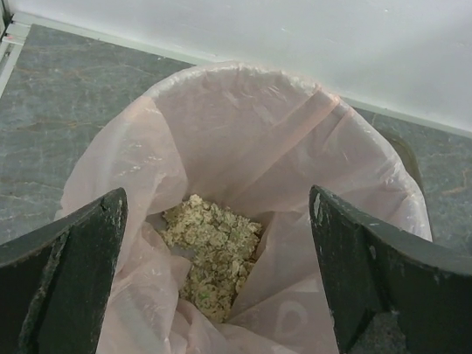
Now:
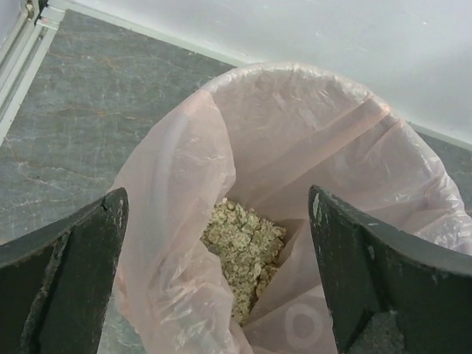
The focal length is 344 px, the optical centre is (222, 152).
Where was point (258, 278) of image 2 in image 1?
[237, 275]
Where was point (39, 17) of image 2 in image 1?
[5, 34]
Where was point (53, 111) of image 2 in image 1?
[23, 126]
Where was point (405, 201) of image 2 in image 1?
[361, 187]
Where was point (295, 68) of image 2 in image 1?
[241, 67]
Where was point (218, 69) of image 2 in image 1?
hidden
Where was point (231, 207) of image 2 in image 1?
[206, 207]
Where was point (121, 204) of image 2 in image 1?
on the gripper
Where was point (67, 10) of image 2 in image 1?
[33, 25]
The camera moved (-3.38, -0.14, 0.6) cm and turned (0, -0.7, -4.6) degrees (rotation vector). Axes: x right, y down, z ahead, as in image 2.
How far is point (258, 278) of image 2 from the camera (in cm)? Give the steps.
Same point in image 1: (237, 275)
Lens distortion: small
Corrected for the turn = (237, 275) rotated by (0, 0.7, 4.6) degrees = (231, 276)
Shift in x = 231 - 258 = -27 px
Pixels from centre = 231 - 222 = 9 px
Depth = (focal length × move right - pixels from centre × move ahead) / shift = (344 × (-3.38) - 9 × 0.6) / (-27) = (-1162.72 - 5.4) / (-27) = -1168.12 / (-27) = 43.3 cm
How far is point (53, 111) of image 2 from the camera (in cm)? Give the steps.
Same point in image 1: (23, 126)
Lens distortion: small
Corrected for the turn = (23, 126) rotated by (0, 0.7, 4.6) degrees = (31, 111)
Shift in x = 31 - 53 = -22 px
Pixels from centre = 31 - 222 = -191 px
Depth = (focal length × move right - pixels from centre × move ahead) / shift = (344 × (-3.38) - (-191) × 0.6) / (-22) = (-1162.72 - (-114.6)) / (-22) = -1048.12 / (-22) = 47.6 cm
